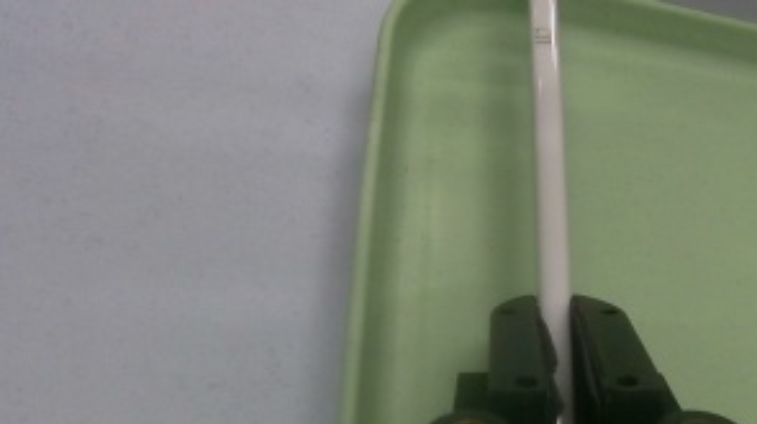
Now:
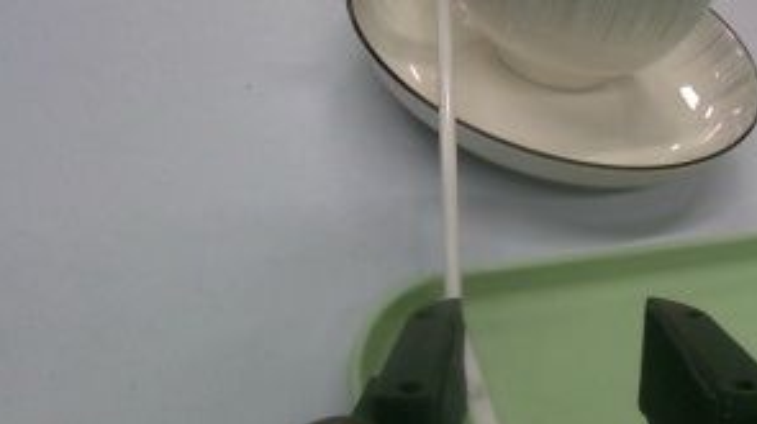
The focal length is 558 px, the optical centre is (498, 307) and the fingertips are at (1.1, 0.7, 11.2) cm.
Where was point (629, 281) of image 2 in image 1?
[736, 64]
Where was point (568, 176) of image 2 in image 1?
out of view
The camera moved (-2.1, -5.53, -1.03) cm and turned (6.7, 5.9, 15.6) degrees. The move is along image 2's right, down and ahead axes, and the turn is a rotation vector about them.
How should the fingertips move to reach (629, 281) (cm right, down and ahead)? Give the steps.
In image 1: (736, 64)
Lens distortion: small
Corrected for the turn = (736, 64) rotated by (-6.7, -5.9, -15.6) degrees = (603, 101)
Parallax in y = 101 - 281 = -180 px
Pixels from centre = 101 - 307 = -206 px
Depth = (focal length * move down - pixels from centre * move ahead) / parallax = (558 * (-5.53) - (-206) * (-1.03)) / (-180) = (-3085.74 - 212.18) / (-180) = -3297.92 / (-180) = 18.3 cm
Right of the camera = (x - centre x) * depth / focal length = (629 - 498) * 18.3 / 558 = 4.3 cm
Down from the camera = (y - centre y) * depth / focal length = (281 - 307) * 18.3 / 558 = -0.9 cm
From the fingertips = (right, down, depth) - fingertips = (4.3, -0.9, 18.3) - (1.1, 0.7, 11.2) = (3.2, -1.6, 7.1) cm
Would the fingertips close on that exact spot? no
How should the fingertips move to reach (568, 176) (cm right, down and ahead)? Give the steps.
In image 1: out of view, so can't triangulate
Depth by eye ≈ 19.4 cm
Right of the camera = (x - centre x) * depth / focal length = (568 - 498) * 19.4 / 558 = 2.4 cm
Down from the camera = (y - centre y) * depth / focal length = (176 - 307) * 19.4 / 558 = -4.6 cm
From the fingertips = (right, down, depth) - fingertips = (2.4, -4.6, 19.4) - (1.1, 0.7, 11.2) = (1.3, -5.3, 8.2) cm
Would the fingertips close on that exact spot? no
